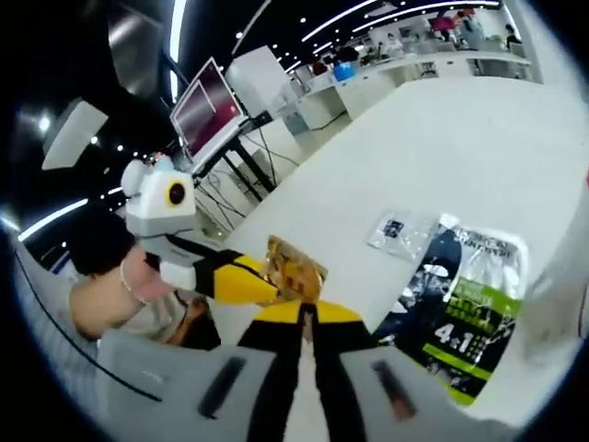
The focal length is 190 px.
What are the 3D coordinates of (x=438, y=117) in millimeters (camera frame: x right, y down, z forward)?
(319, -236, 331)

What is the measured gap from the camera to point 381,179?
0.962 ft

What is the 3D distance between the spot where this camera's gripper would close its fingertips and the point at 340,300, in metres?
0.07

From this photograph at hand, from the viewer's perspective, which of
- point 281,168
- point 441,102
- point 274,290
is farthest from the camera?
point 281,168

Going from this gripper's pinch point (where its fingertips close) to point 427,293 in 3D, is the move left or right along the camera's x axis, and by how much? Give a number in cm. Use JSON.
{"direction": "right", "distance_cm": 9.9}

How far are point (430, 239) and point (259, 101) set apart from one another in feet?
15.26

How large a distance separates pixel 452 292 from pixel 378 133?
404mm

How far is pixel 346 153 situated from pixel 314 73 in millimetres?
5250

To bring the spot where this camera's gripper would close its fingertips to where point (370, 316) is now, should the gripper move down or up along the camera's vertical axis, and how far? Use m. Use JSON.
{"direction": "down", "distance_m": 0.038}

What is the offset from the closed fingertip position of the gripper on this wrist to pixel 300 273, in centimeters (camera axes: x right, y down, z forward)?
(-1.4, -1.8, -0.5)

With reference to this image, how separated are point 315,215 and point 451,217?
0.21m

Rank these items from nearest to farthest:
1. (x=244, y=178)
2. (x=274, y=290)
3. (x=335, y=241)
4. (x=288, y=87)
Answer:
(x=274, y=290)
(x=335, y=241)
(x=244, y=178)
(x=288, y=87)

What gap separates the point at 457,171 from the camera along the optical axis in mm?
208

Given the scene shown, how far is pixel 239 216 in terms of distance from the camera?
1.82 m

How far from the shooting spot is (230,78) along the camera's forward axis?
3.65 meters

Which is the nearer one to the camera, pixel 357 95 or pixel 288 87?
pixel 357 95

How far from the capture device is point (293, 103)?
11.817 ft

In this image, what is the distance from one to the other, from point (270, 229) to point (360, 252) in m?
0.19

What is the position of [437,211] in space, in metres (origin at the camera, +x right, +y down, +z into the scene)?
(0.160, -0.006, 0.192)

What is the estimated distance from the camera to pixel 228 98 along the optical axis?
0.46m

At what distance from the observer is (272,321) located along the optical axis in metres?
0.08

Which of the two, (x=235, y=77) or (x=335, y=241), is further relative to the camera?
(x=235, y=77)

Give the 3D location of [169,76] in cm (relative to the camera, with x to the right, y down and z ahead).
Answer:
(-252.4, -262.3, 220.6)

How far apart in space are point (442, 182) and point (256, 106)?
15.679 ft

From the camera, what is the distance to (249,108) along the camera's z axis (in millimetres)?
4186

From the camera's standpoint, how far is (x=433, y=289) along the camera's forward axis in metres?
0.14

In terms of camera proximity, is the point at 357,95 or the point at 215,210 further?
the point at 357,95
